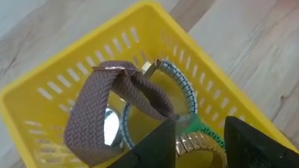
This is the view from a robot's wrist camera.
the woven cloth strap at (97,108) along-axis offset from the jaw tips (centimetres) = 1.5
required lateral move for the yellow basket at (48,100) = left
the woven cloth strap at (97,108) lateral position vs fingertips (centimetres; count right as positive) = -5.1
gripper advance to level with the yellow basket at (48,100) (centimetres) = 5.4
